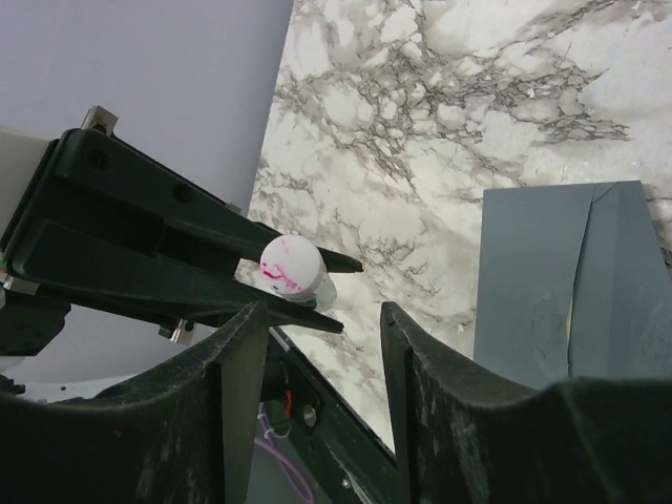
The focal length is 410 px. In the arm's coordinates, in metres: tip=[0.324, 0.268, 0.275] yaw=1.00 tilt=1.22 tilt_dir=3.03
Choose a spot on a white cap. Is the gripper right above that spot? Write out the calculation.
White cap: at (290, 263)
Spot straight below the gripper: (323, 309)
Offset right in the picture: about 0.008 m (measured parallel to the ground, though from here the point appears left of the landing spot)
Offset up in the picture: about 0.015 m
Picture right, in the arm's axes = (cos(yaw), sin(yaw)) = (cos(1.00), sin(1.00)) = (0.540, 0.841)
Picture up, in the arm's axes = (-sin(yaw), cos(yaw)) = (-0.841, 0.540)
Move = offset right * picture right + offset up * picture up = 0.008 * (0.540, 0.841) + 0.015 * (-0.841, 0.540) = (-0.008, 0.015) m
Goal = tip + move = (0.324, 0.268) + (-0.008, 0.015) = (0.316, 0.283) m
Distance to move = sqrt((-0.008)^2 + 0.015^2) = 0.017 m
Lined up (within 0.02 m)? 0.017 < 0.02, so yes
